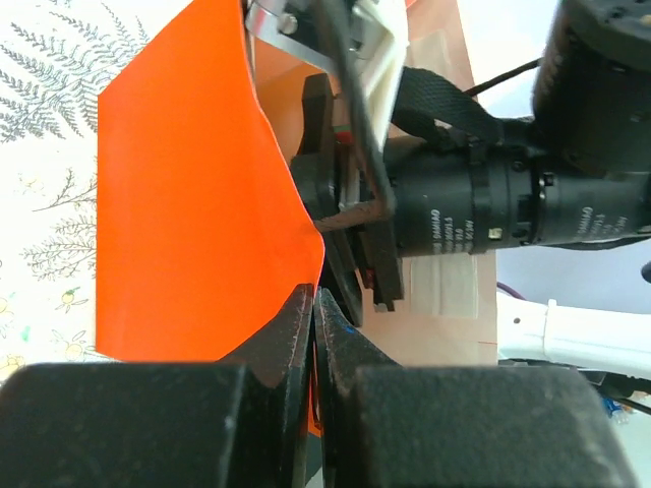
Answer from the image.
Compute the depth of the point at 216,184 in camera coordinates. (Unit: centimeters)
20.2 centimeters.
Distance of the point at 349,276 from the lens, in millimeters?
183 millimeters.
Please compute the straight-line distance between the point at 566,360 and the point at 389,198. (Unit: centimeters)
35.1 centimeters.
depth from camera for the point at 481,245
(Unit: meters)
0.170 meters.
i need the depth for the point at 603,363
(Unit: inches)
14.3 inches.
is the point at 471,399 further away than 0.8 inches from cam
Yes.
